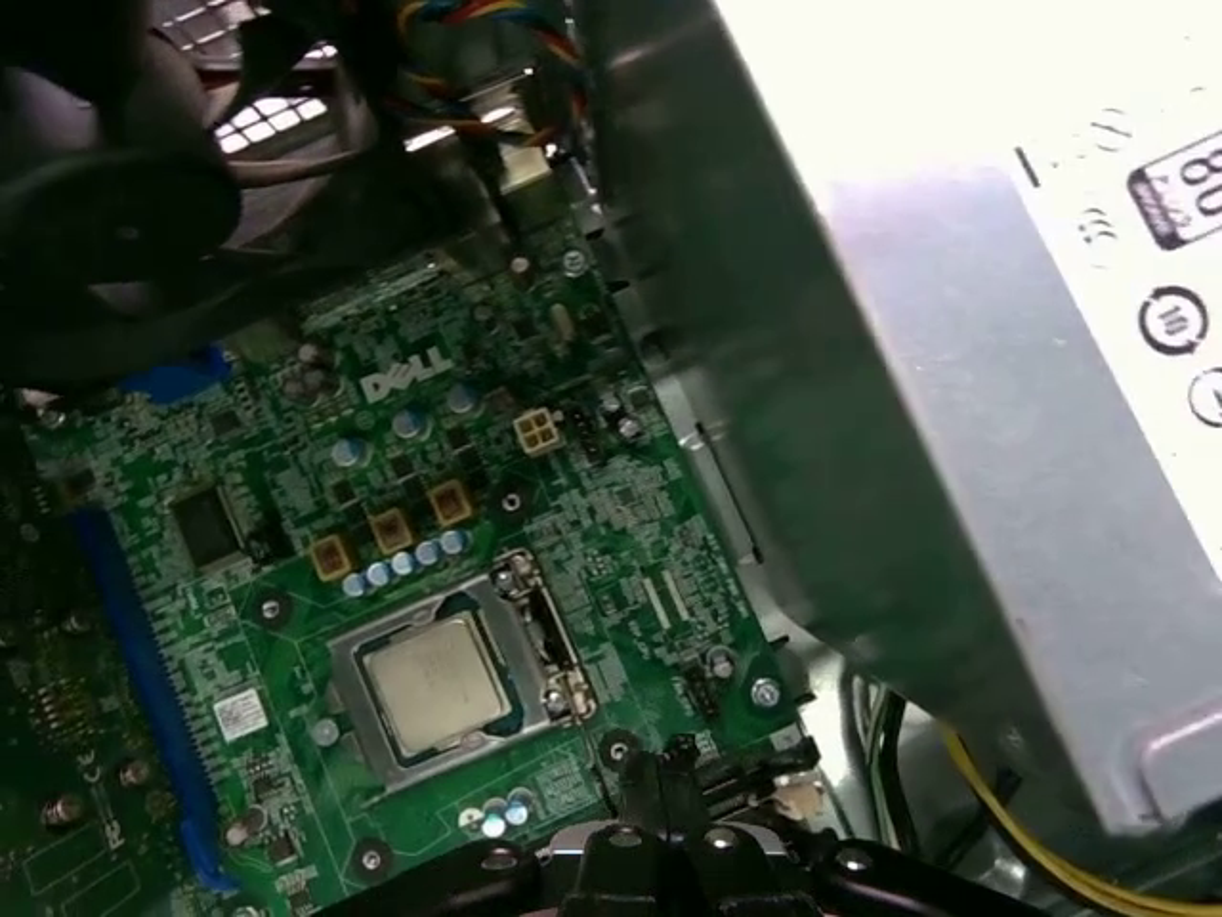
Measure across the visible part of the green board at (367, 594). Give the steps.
Physical span ≈ 15.8 cm
Opposite edges: (172, 675), (685, 463)
Span in pixels = sqrt((685 - 172)^2 + (675 - 463)^2) = 555 px
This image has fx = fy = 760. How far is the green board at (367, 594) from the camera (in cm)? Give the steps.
Distance from the camera = focal length * physical span / span in pixels = 760 * 15.8 / 555 = 21.6 cm
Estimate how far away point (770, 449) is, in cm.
14.3
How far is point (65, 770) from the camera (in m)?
0.171
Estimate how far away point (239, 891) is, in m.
0.209
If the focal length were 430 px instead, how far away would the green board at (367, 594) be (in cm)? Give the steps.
Distance from the camera = focal length * physical span / span in pixels = 430 * 15.8 / 555 = 12.2 cm
